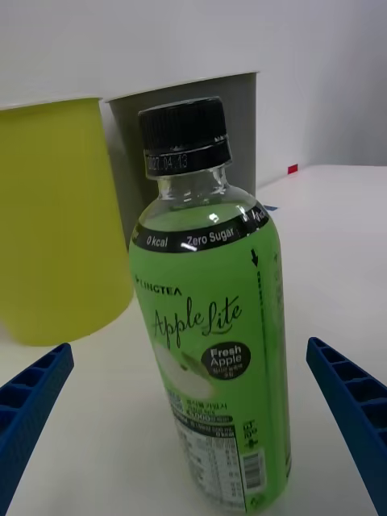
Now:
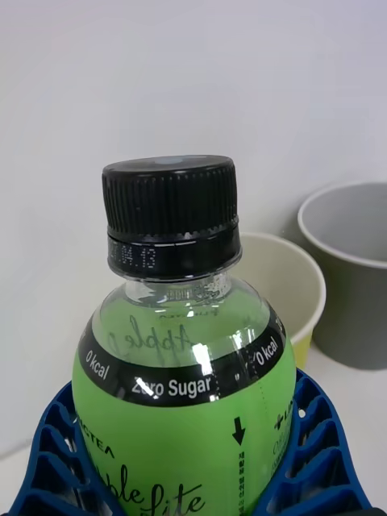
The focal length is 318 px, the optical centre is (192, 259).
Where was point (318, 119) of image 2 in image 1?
[115, 15]
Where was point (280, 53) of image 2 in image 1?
out of view
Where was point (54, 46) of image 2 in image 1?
out of view
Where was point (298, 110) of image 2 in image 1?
out of view
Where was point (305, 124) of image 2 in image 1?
[101, 15]
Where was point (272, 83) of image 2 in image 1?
out of view
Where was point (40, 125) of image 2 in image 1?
out of view
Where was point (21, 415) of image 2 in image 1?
out of view
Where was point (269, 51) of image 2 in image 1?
out of view
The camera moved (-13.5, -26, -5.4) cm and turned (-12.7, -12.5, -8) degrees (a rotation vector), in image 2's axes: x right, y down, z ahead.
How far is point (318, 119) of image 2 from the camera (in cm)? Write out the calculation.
Same point in image 1: (115, 15)
Lens distortion: small
With the camera's turn undone = (115, 15) rotated by (12.7, 12.5, 8) degrees = (224, -121)
Disparity in y = -121 - 119 = -240 px
Pixels from centre = -121 - 259 = -380 px
Depth = (focal length · move down - pixels from centre · move ahead) / disparity = (318 · (-26) - (-380) · (-5.4)) / (-240) = (-8268 - 2052) / (-240) = -10320 / (-240) = 43.0 cm
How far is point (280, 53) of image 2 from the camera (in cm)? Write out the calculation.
Same point in image 1: out of view, so can't triangulate
Depth by eye ≈ 36.3 cm
